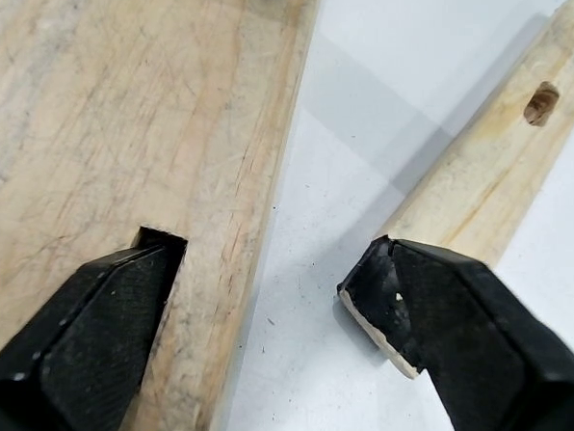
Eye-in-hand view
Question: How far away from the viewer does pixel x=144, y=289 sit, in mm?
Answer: 77 mm

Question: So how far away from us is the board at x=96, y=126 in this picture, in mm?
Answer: 99 mm

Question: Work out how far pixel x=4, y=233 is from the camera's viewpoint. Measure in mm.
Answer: 87 mm

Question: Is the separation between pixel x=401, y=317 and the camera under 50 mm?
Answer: no

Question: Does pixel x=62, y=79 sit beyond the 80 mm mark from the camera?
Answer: yes

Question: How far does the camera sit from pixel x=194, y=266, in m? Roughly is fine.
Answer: 0.09 m

